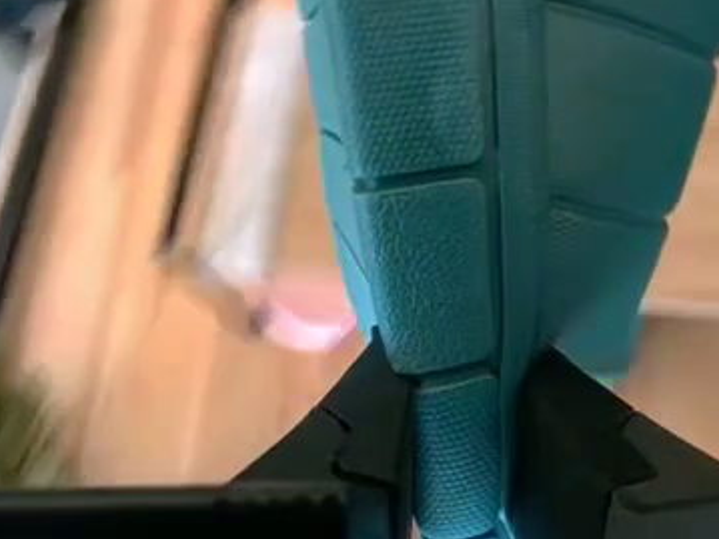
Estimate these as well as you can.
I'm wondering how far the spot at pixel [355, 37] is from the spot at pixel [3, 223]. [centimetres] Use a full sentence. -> Measured in 3D, the distance from the spot at pixel [3, 223] to the spot at pixel [355, 37] is 60.1 centimetres.
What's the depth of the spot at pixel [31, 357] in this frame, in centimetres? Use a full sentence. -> The spot at pixel [31, 357] lies at roughly 55.1 centimetres from the camera.
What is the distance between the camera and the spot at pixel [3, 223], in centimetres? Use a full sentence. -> The estimated depth of the spot at pixel [3, 223] from the camera is 58.9 centimetres.
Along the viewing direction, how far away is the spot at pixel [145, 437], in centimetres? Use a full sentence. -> The spot at pixel [145, 437] has a depth from the camera of 51.4 centimetres.
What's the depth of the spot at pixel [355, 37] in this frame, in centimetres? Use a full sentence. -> The spot at pixel [355, 37] is at a depth of 7.4 centimetres.
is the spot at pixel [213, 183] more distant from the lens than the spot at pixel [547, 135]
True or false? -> True.
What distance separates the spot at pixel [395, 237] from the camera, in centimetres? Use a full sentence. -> From the lens, the spot at pixel [395, 237] is about 8.1 centimetres away.
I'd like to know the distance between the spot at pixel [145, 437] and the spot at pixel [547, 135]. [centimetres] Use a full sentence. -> The distance of the spot at pixel [145, 437] from the spot at pixel [547, 135] is about 49.3 centimetres.
